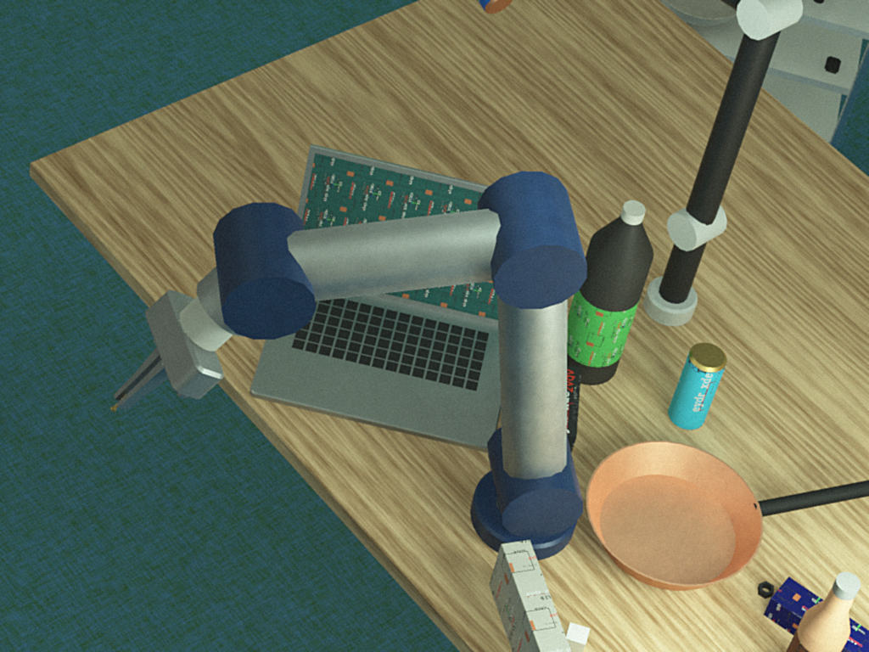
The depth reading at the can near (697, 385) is 2.9 m.
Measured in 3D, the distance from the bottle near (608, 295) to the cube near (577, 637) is 0.5 m.
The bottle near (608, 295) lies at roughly 2.9 m from the camera.
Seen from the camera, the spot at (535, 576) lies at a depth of 2.7 m.
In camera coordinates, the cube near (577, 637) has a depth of 2.7 m.
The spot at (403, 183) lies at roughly 3.0 m from the camera.
